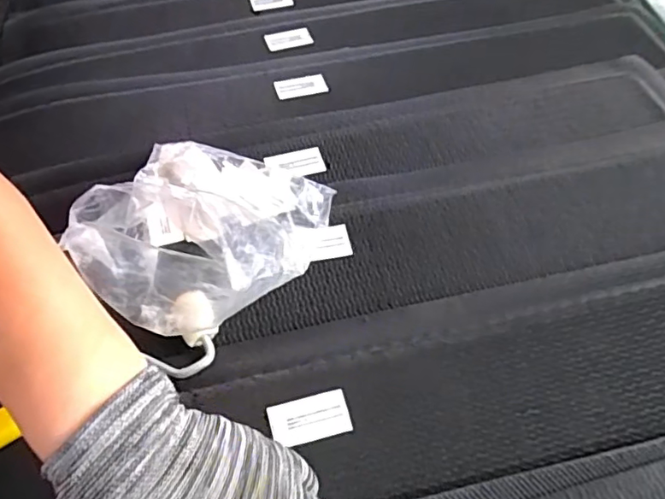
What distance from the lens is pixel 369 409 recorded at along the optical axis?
1.236 ft

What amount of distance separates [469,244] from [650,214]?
5.75 inches

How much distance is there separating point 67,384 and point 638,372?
35.9cm

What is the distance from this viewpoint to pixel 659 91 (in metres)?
0.541

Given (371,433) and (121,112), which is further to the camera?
(121,112)

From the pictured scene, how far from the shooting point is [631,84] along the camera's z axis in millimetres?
546

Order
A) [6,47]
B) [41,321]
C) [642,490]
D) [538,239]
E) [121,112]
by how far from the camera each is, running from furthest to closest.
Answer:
[6,47], [121,112], [538,239], [642,490], [41,321]

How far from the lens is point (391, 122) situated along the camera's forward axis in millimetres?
510

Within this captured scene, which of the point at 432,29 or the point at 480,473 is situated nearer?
the point at 480,473

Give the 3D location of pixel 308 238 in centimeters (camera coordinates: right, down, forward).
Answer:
(-2.0, -0.9, 43.2)

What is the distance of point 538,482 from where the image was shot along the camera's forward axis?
0.360 meters

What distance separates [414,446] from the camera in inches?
14.63

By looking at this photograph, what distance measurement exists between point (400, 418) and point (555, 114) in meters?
0.310

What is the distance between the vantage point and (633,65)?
563mm

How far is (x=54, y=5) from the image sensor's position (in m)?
0.594

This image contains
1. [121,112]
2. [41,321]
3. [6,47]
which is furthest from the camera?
[6,47]

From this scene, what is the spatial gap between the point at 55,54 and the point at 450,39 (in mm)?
427

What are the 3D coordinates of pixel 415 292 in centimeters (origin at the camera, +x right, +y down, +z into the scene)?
(5.9, 3.0, 42.8)

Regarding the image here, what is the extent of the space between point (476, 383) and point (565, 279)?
11.0 centimetres

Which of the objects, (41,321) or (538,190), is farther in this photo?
(538,190)

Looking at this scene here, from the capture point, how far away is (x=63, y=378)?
24.8 centimetres

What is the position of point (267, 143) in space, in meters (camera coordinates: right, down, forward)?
(-0.059, -0.094, 0.483)
